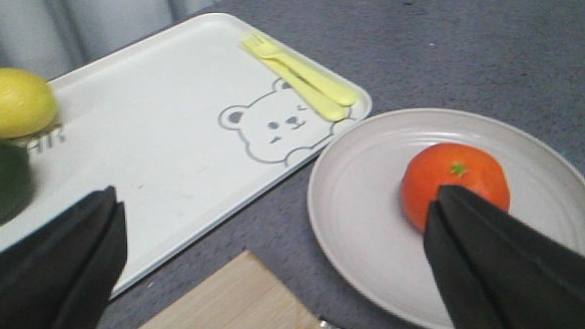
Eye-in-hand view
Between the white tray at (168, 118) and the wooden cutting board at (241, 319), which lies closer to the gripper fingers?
The wooden cutting board
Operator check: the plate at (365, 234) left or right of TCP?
Right
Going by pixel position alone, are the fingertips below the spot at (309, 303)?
No
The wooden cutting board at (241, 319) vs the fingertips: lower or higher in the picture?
Lower
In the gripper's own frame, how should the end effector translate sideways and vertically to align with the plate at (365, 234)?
Right: 7.0 cm and down: 14.5 cm
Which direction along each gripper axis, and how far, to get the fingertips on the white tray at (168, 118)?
Left: 9.7 cm, down: 10.7 cm and forward: 34.7 cm
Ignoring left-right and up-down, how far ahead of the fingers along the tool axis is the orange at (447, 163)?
20.7 cm
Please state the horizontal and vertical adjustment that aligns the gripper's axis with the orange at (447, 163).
Right: 12.2 cm and down: 8.5 cm
